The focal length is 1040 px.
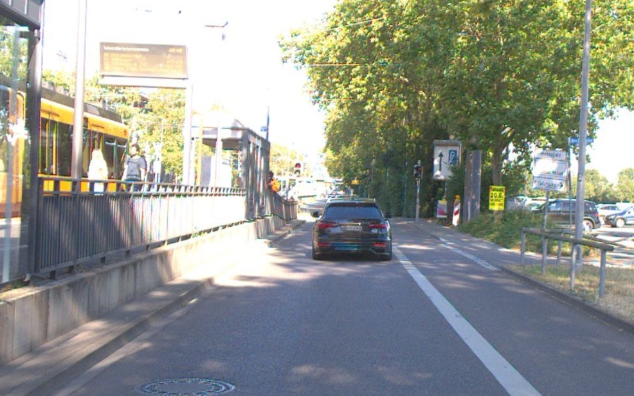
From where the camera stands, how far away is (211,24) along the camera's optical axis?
80.0 ft

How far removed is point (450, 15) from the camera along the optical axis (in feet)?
126

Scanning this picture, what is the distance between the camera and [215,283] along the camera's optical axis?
1736 centimetres

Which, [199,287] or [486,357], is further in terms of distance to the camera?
[199,287]

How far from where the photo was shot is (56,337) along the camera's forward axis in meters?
9.69

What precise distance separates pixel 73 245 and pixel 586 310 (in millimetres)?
6895

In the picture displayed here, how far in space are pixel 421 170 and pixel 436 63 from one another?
30.4 meters

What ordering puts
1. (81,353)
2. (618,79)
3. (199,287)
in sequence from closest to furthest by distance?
(81,353), (199,287), (618,79)

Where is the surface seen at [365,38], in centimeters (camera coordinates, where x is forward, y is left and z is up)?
(5199, -243, 763)

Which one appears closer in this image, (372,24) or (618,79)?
(618,79)

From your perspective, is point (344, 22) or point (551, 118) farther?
point (344, 22)

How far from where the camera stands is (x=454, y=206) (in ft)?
168

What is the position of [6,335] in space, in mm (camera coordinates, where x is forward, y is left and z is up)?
(8252, 2428, -1025)

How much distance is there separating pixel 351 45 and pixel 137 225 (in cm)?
4109

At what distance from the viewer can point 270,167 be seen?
37628 millimetres

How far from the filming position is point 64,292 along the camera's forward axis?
9.94m

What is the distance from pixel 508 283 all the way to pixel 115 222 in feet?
25.4

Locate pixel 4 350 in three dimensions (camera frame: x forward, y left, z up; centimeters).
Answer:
(824, 244, -113)

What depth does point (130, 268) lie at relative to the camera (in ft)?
42.7

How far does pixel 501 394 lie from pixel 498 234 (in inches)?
1141

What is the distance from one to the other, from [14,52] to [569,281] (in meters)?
11.1

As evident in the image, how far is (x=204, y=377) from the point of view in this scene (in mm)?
8579

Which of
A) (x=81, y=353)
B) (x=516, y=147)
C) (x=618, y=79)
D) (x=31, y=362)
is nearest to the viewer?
(x=31, y=362)
